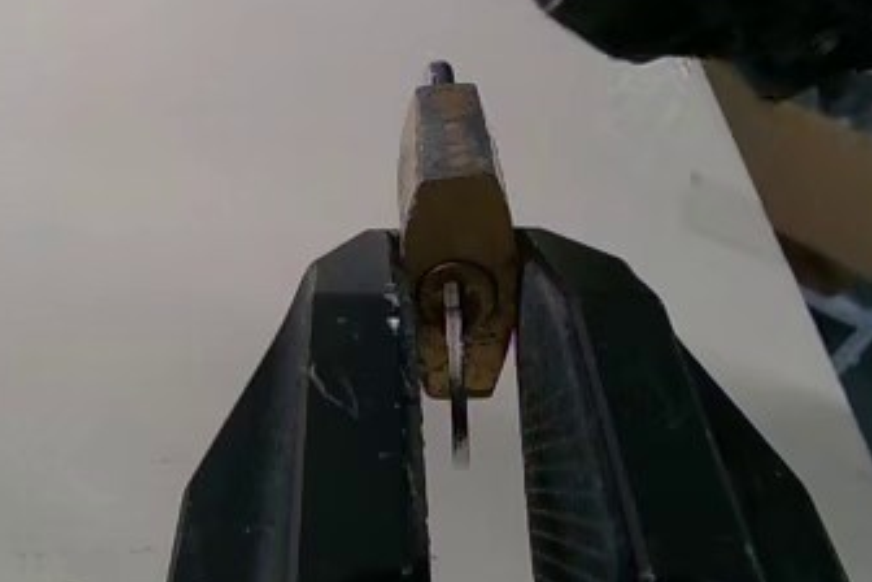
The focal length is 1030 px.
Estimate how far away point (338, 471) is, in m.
0.064
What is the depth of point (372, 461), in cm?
6.5
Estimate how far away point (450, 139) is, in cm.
10.4
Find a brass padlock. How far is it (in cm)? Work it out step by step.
Pixel: (455, 237)
Edges: (400, 245), (513, 226)
Span in the image = sqrt((513 - 400)**2 + (245 - 226)**2) = 115 px
Actual span ~ 1.1 cm
Depth = focal length * actual span / span in the image = 1030 * 1.1 / 115 = 9.9 cm
